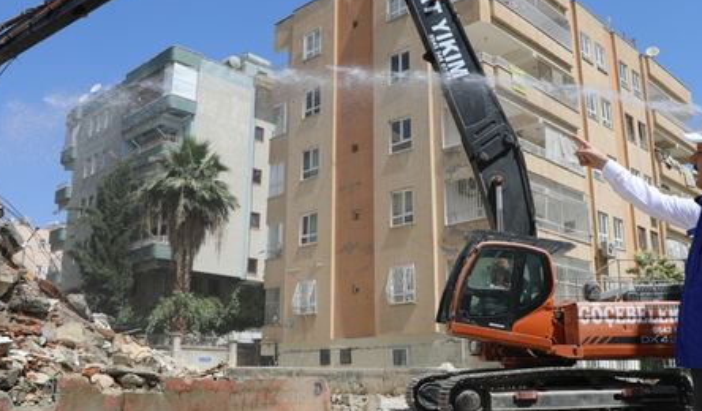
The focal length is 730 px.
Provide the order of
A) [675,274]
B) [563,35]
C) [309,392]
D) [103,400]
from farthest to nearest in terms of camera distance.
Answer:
[563,35]
[675,274]
[309,392]
[103,400]

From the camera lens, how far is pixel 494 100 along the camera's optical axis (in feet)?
33.7

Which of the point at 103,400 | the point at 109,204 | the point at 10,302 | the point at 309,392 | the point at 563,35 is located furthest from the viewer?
the point at 109,204

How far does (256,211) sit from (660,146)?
81.9 ft

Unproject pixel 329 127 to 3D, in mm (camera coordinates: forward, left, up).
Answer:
(31010, 882, 3309)

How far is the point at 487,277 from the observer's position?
373 inches

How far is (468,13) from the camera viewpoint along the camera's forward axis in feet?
87.0

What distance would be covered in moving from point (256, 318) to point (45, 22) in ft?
107

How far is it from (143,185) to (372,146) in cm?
1641

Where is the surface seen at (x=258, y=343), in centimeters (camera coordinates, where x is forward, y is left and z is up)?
(4016, 493, -742)

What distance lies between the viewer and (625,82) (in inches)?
1473

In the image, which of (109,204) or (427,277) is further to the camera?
(109,204)

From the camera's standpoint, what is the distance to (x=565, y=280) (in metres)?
26.6

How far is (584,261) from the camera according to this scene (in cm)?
2831

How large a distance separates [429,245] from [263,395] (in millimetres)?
18268

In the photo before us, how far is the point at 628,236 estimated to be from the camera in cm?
3214

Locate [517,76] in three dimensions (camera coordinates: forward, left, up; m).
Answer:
(27.45, -6.36, 4.92)

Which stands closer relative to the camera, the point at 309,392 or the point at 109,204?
the point at 309,392

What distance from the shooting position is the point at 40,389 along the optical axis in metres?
7.62

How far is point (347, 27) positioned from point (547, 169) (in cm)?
1109

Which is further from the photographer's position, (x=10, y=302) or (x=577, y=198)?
(x=577, y=198)

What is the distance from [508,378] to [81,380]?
5.20 meters

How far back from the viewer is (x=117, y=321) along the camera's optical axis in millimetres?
42506
